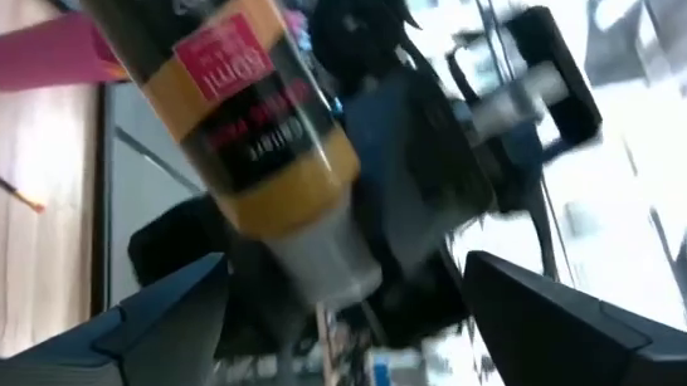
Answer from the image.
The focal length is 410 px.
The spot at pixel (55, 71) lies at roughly 42 cm from the camera.
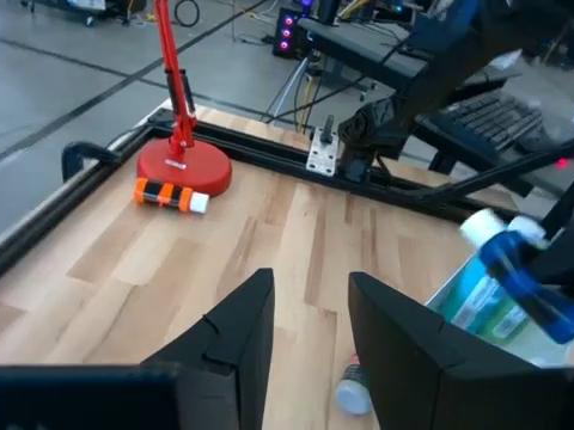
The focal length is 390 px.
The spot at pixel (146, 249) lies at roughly 47 cm from the camera.
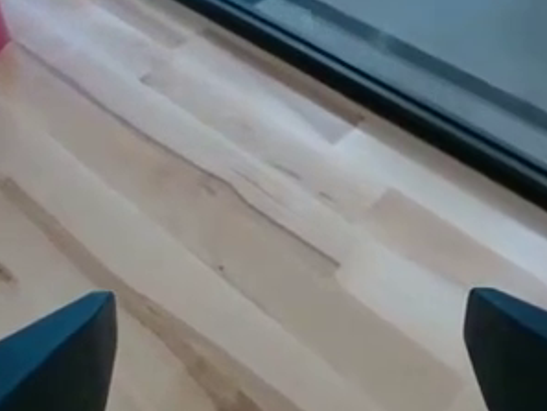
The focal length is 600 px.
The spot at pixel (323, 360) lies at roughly 34 cm from the camera.
